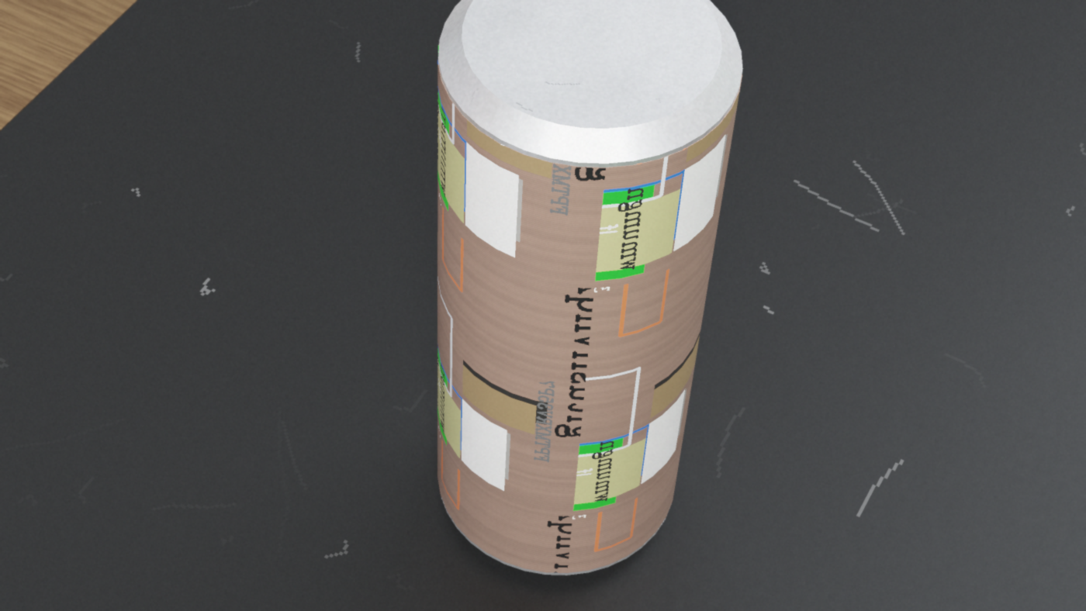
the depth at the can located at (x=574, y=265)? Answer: 33.9 cm
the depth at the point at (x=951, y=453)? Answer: 44.6 cm
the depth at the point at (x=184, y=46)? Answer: 52.4 cm
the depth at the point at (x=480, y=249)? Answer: 34.6 cm
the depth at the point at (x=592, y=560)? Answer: 41.3 cm
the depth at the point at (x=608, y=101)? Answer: 32.3 cm
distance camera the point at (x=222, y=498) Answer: 43.0 cm
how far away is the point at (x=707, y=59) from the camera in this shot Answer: 33.1 cm
